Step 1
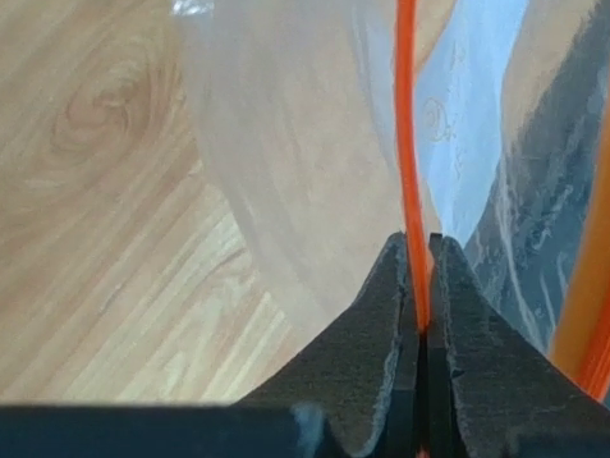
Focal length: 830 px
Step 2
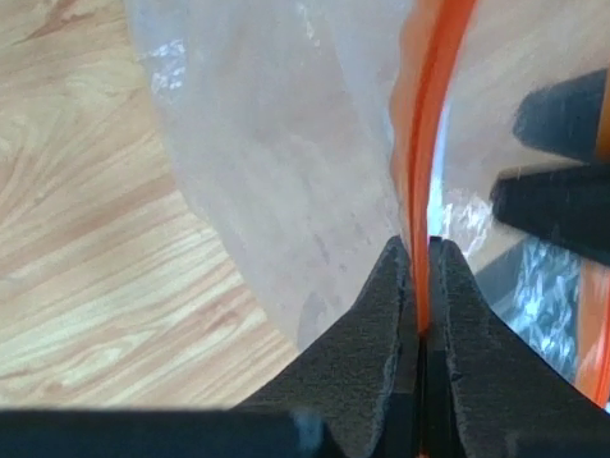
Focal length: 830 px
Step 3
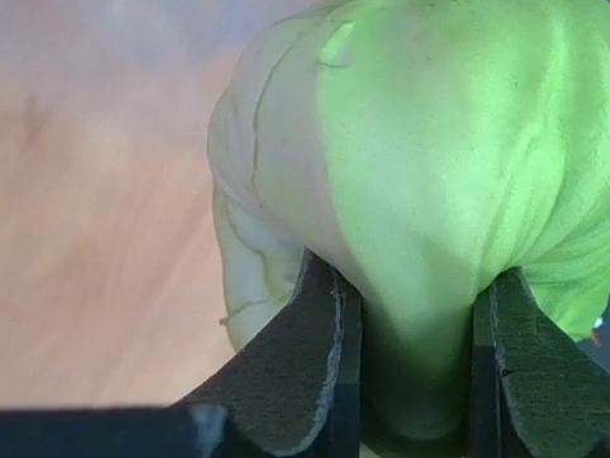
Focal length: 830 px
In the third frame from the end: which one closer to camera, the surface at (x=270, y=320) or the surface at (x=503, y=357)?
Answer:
The surface at (x=503, y=357).
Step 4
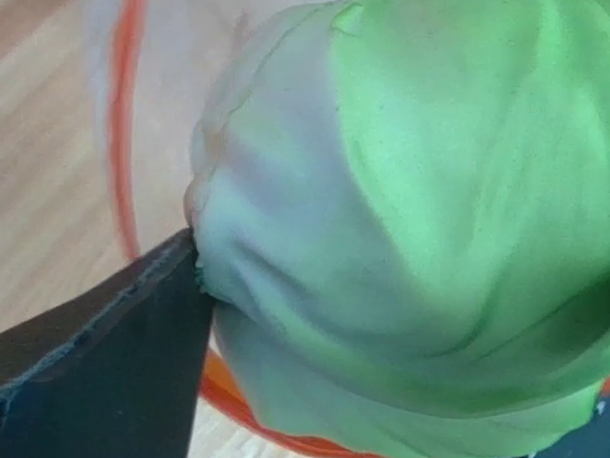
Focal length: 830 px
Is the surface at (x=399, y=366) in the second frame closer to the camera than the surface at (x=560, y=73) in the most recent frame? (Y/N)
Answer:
Y.
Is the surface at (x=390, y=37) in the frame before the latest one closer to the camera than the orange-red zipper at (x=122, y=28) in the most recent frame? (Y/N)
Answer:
Y.
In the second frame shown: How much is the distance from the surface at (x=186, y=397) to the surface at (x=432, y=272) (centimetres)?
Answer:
27.6 cm.
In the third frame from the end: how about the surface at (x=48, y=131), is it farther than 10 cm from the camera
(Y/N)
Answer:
Y.
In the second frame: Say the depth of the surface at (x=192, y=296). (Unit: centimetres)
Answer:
36.6 cm.
